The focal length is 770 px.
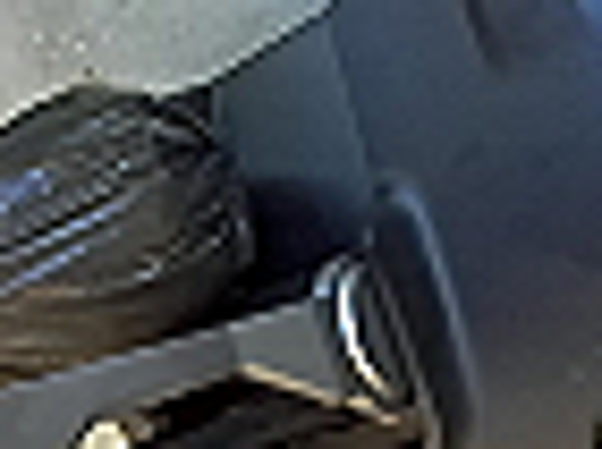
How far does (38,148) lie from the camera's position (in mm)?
537

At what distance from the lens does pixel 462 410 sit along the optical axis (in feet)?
1.81

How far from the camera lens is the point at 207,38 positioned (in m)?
1.11

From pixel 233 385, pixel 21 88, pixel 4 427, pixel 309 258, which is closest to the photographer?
pixel 4 427

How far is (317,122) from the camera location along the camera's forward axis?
2.150 feet

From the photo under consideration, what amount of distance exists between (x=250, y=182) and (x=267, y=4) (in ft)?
1.44

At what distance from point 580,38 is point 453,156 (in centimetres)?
12.8

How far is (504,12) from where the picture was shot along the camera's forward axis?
21.29 inches

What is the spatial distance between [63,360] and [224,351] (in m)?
0.14

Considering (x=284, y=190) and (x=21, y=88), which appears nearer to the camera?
(x=284, y=190)

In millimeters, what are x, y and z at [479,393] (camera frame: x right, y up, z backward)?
(128, -121, -547)

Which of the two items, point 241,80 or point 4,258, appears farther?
point 241,80

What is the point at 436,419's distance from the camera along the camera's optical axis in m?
0.56

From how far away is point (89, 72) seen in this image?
1.26m

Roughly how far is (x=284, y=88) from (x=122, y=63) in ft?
2.00

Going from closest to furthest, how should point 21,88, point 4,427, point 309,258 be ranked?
point 4,427 < point 309,258 < point 21,88

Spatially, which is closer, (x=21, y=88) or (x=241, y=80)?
(x=241, y=80)

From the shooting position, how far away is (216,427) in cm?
43.9

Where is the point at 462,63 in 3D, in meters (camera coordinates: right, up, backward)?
(0.122, 0.122, -0.568)

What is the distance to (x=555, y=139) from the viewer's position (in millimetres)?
516

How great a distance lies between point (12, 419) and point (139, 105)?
31.1cm

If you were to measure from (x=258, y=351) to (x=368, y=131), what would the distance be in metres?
0.23

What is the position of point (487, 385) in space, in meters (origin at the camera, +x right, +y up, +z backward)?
(0.133, -0.115, -0.543)
